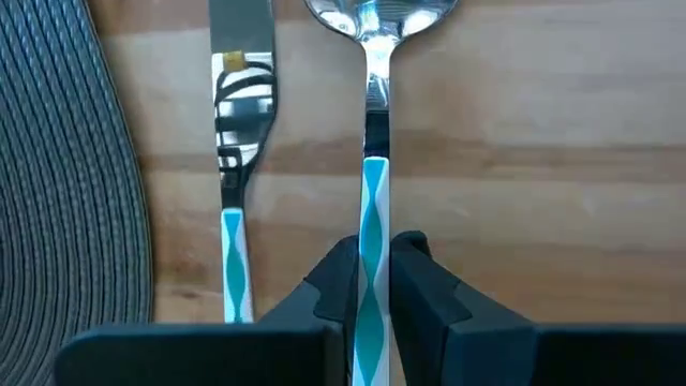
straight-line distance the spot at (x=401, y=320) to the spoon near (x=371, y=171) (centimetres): 3.9
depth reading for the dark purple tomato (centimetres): No dark purple tomato visible.
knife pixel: (x=238, y=161)
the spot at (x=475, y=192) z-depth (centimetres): 9.6
